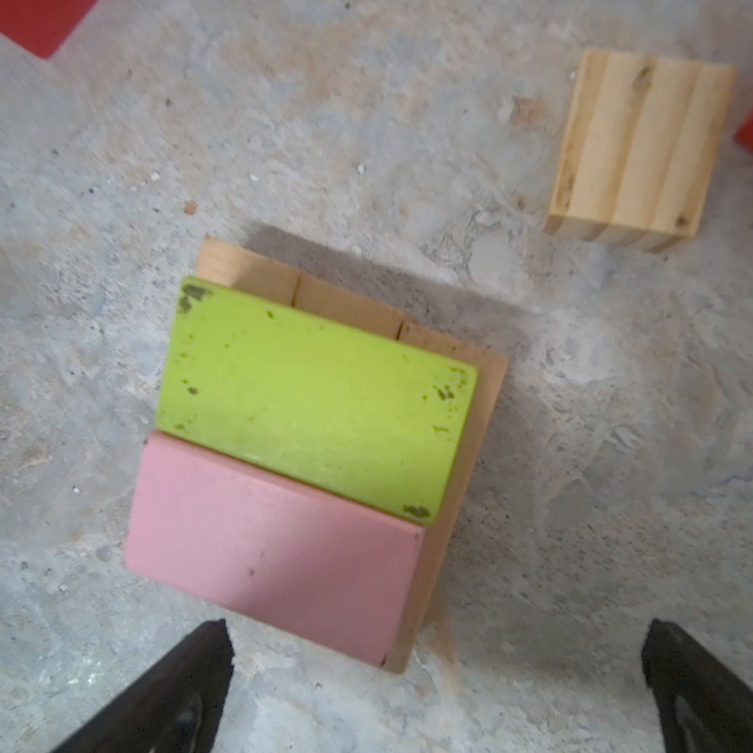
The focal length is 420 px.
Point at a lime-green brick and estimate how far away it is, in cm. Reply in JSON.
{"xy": [320, 401], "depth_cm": 8.1}
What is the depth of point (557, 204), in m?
0.086
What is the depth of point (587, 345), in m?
0.102
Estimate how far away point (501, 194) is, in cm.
10.1
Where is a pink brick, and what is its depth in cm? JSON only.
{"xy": [299, 558], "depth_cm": 8.4}
